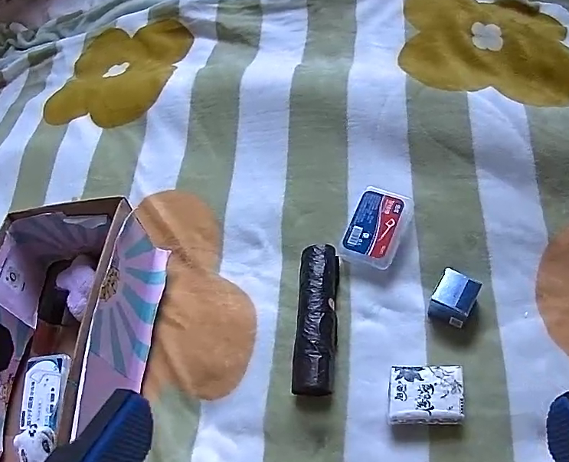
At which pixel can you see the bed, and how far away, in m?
[499, 215], 0.445 m

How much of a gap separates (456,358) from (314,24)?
1.704 feet

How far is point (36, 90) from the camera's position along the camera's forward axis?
2.513ft

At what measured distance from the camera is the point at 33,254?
1.658 feet

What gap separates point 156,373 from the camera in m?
0.432

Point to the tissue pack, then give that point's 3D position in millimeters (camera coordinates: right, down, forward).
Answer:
[425, 393], at (114, 133, 355)

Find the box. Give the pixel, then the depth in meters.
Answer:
[100,267], 0.395 meters

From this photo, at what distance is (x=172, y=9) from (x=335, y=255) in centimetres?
53.7

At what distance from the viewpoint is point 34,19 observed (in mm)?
903

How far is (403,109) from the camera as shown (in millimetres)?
512

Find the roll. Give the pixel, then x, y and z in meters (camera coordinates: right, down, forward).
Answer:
(318, 319), at (0.030, 0.080, 0.419)

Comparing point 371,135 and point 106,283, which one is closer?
point 106,283

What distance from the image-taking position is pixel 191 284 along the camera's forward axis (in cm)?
48.8

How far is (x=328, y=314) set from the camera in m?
0.422

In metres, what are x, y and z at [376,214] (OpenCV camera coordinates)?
(0.090, -0.017, 0.456)

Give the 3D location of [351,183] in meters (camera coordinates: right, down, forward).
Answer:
(0.072, -0.052, 0.508)

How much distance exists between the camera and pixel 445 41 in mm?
564

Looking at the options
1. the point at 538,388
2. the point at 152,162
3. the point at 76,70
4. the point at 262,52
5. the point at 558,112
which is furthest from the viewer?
the point at 76,70

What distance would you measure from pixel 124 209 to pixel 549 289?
0.423m

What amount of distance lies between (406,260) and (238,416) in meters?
0.221

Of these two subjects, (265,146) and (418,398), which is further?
(265,146)
